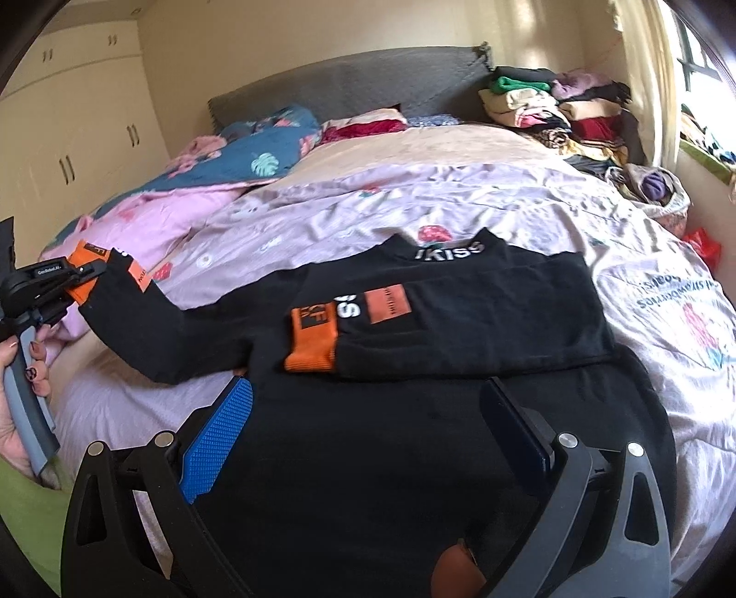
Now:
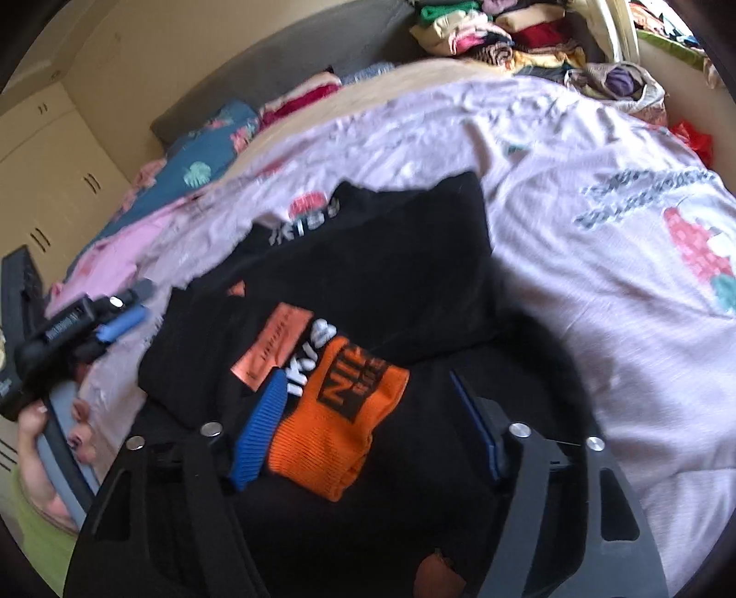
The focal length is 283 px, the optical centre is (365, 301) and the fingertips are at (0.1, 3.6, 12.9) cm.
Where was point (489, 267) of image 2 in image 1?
[604, 320]
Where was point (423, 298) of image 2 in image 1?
[570, 332]
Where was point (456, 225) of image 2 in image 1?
[581, 289]
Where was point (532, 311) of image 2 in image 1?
[629, 348]
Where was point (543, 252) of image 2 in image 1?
[622, 317]
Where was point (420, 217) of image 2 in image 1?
[555, 277]
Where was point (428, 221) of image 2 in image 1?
[561, 282]
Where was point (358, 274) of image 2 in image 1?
[519, 306]
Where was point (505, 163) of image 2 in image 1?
[592, 252]
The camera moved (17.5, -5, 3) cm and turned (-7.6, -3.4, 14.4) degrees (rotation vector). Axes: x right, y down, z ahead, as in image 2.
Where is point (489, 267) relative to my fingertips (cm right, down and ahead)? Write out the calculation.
Match in image 1: (604, 320)
Lens distortion: too large to triangulate
Depth by eye ≈ 16.8 cm
Right of the camera ≈ 7.9 cm
Down from the camera ≈ -2.2 cm
Offset = (right, down, depth) - fingertips = (7.9, -2.2, 16.8) - (0.1, 3.6, 12.9) = (7.8, -5.8, 3.9) cm
Between the fingers? no
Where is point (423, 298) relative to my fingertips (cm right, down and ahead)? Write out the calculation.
Match in image 1: (570, 332)
Lens distortion: too large to triangulate
Depth by eye ≈ 18.2 cm
Right of the camera = (x - centre x) * depth / focal length = (423 - 365) * 18.2 / 283 = 3.7 cm
Down from the camera = (y - centre y) * depth / focal length = (298 - 301) * 18.2 / 283 = -0.2 cm
Offset = (right, down, depth) - fingertips = (3.7, -0.2, 18.2) - (0.1, 3.6, 12.9) = (3.6, -3.8, 5.3) cm
Between the fingers? no
